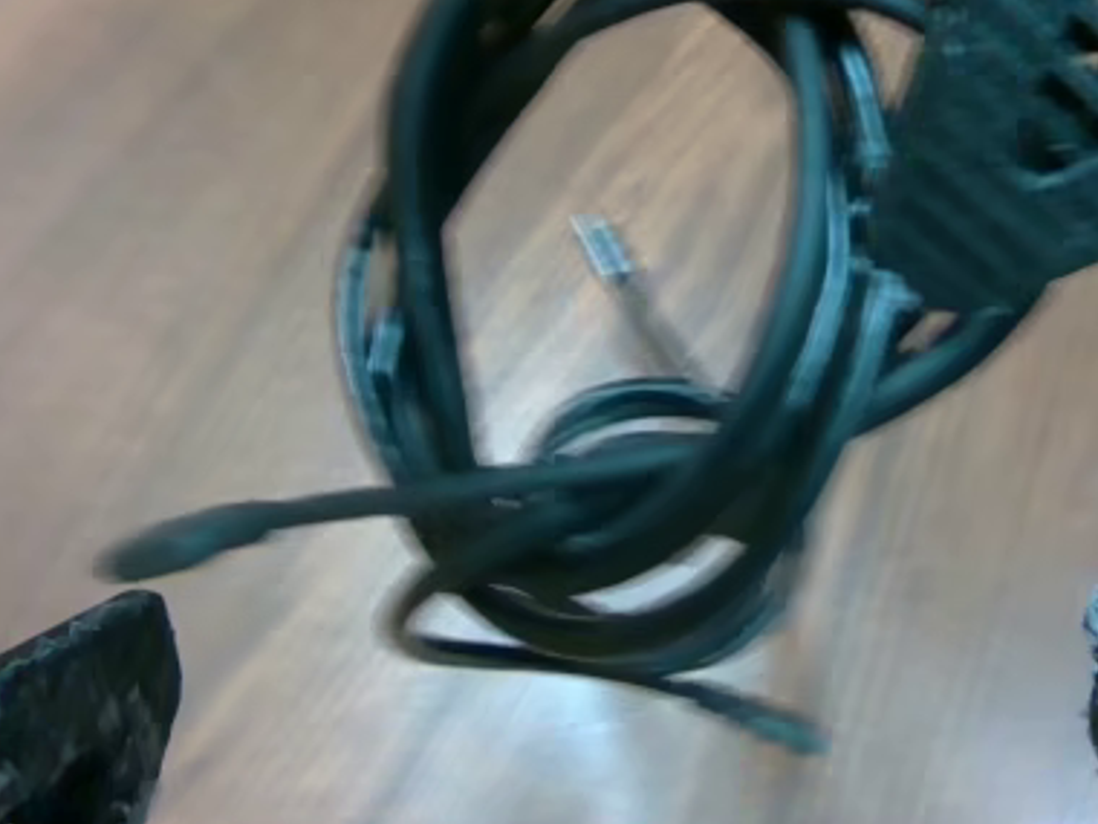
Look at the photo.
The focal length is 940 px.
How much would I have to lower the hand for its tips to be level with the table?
Approximately 260 millimeters
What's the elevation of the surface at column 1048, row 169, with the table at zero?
Approximately 285 millimeters
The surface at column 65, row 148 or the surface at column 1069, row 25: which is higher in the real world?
The surface at column 1069, row 25
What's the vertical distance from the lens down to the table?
Approximately 360 millimeters
